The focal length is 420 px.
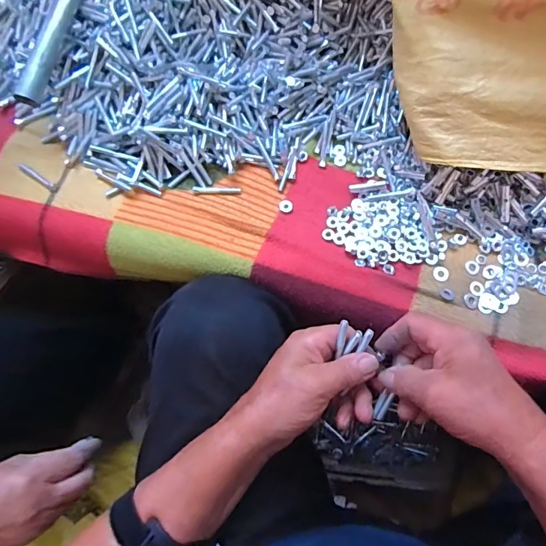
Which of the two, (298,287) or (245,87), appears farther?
(245,87)

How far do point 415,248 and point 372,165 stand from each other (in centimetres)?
11.9

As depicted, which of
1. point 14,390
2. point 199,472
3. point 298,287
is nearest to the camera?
point 199,472

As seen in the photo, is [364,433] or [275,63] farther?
[364,433]

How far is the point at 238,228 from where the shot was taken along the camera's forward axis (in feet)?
1.666

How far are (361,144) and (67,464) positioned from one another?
46.0cm

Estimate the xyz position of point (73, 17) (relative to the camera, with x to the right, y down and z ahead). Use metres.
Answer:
(-0.238, -0.316, 0.540)

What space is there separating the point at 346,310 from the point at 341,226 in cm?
10.0

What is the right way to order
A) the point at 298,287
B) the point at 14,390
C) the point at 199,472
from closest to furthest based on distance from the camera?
the point at 199,472 < the point at 298,287 < the point at 14,390

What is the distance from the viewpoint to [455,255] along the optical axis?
1.519 ft

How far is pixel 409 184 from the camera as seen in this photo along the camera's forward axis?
1.566 ft

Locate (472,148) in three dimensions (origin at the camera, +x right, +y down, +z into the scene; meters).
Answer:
(0.212, -0.133, 0.406)

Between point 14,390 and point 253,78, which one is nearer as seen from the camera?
point 253,78

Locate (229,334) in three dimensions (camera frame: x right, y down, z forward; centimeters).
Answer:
(-3.5, 5.3, 41.1)

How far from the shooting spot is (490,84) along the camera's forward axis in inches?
14.86

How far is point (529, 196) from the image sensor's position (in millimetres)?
437

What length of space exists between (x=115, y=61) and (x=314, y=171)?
0.889 ft

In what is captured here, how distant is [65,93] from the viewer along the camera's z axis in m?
0.561

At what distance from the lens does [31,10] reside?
23.30 inches

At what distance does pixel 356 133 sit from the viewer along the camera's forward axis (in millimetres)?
501

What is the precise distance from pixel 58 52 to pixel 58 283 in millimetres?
294

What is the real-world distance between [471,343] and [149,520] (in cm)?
28.3

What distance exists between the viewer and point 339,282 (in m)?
0.464
